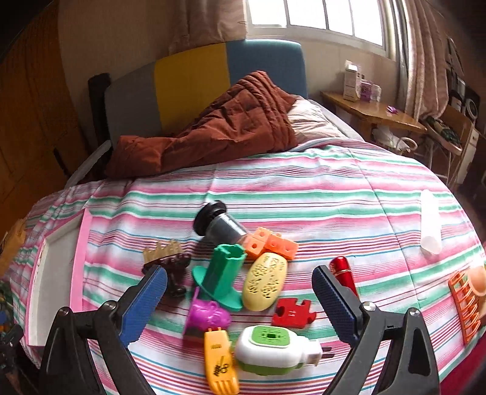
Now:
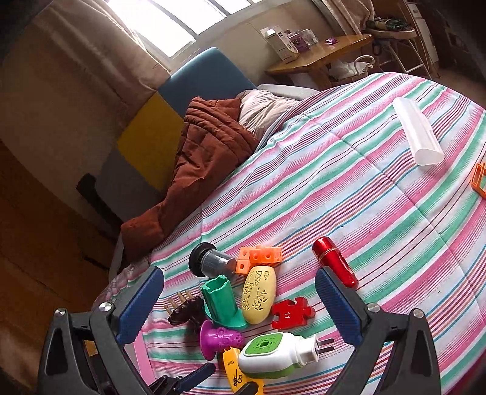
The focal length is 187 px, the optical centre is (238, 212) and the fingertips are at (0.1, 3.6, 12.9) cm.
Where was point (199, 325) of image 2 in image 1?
[177, 287]
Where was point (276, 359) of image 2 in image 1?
[288, 355]
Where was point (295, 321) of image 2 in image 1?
[299, 321]
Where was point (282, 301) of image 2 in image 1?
[289, 298]
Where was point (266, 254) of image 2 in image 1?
[286, 246]
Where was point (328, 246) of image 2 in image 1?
[346, 266]
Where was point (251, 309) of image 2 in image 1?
[258, 294]
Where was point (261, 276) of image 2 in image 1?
[277, 265]
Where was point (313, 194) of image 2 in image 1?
[338, 218]
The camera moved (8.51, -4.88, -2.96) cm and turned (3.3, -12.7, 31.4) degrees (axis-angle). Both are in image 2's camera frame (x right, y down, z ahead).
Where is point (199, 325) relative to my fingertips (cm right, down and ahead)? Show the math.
Match in image 1: (177, 287)
Lens distortion: too large to triangulate
Depth by eye ≈ 22.7 cm
Right of the camera ≈ -5.6 cm
Down from the camera ≈ 16.1 cm
From the fingertips = (right, down, depth) - fingertips = (-5.6, 16.1, 22.7) - (0.1, 3.6, 12.9) = (-5.7, 12.5, 9.8) cm
Between the fingers? no
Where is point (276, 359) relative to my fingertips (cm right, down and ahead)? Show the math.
Match in image 1: (288, 355)
Lens distortion: too large to triangulate
Depth by eye ≈ 11.8 cm
Right of the camera ≈ 3.1 cm
Down from the camera ≈ 12.3 cm
From the fingertips = (right, down, depth) - fingertips = (3.1, 12.3, 11.8) - (0.1, 3.6, 12.9) = (3.0, 8.7, -1.1) cm
Between the fingers? no
